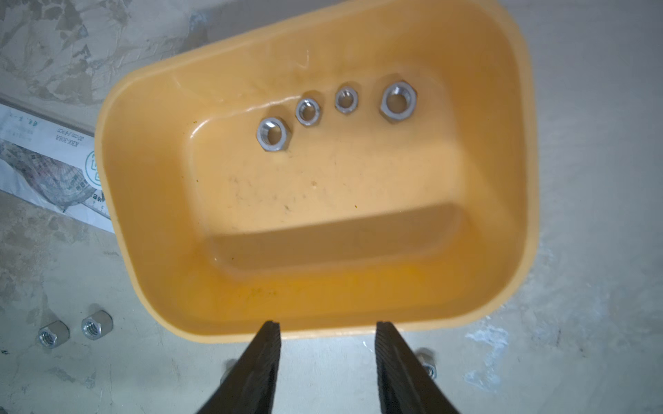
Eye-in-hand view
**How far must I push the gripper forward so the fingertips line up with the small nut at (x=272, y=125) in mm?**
about 131 mm

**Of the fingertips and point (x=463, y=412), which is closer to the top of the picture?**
the fingertips

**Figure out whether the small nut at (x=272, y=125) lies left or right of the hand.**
left

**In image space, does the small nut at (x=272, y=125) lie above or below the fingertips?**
above

